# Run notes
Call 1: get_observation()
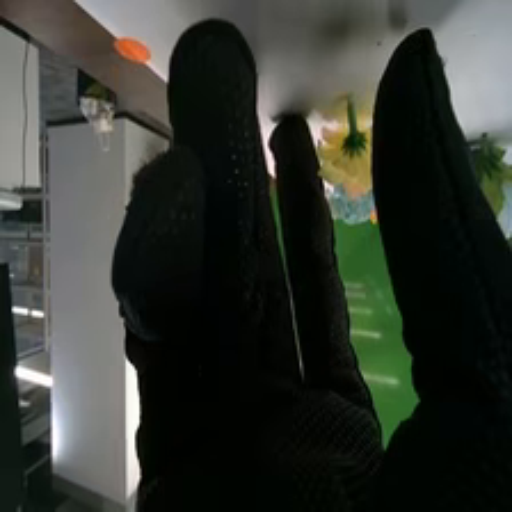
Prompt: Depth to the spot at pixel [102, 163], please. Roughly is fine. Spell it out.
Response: two hundred seventy-five centimetres

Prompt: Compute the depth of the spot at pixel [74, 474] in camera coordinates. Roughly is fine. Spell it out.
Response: two hundred eighty-six centimetres

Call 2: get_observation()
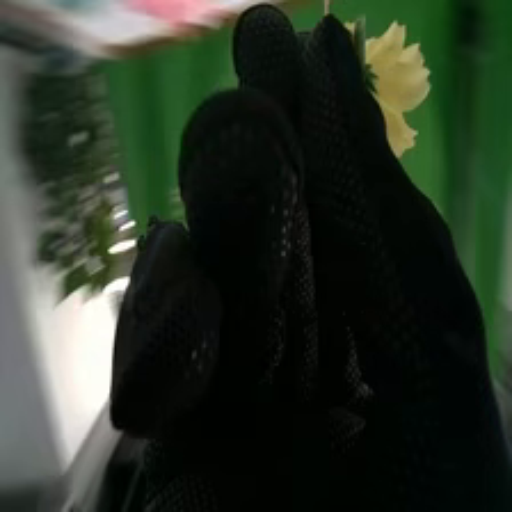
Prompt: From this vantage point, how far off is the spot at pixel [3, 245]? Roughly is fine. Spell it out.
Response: two hundred twenty-one centimetres

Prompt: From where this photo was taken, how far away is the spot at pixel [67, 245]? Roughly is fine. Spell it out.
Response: two hundred fifty-seven centimetres

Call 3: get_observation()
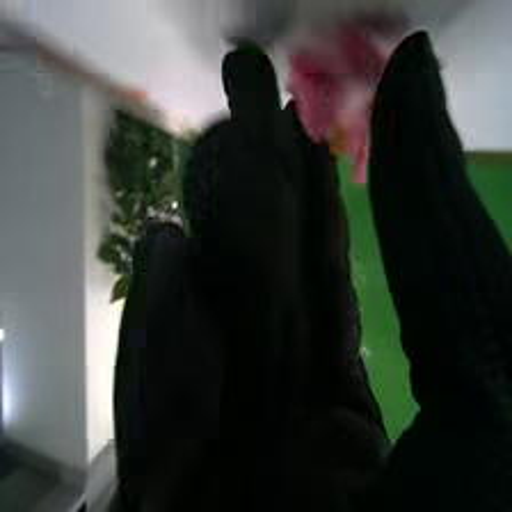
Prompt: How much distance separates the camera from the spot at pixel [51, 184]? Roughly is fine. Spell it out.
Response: two hundred forty-six centimetres

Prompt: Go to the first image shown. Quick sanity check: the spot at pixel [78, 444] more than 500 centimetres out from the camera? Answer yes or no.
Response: no

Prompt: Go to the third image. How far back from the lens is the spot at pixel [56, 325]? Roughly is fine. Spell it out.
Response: two hundred fifty-five centimetres

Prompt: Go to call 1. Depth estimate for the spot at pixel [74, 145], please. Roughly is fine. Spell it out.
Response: two hundred eighty-one centimetres

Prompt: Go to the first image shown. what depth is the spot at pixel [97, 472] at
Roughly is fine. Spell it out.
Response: two hundred eighty-one centimetres

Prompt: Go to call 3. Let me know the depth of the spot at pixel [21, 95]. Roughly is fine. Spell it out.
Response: two hundred forty-four centimetres

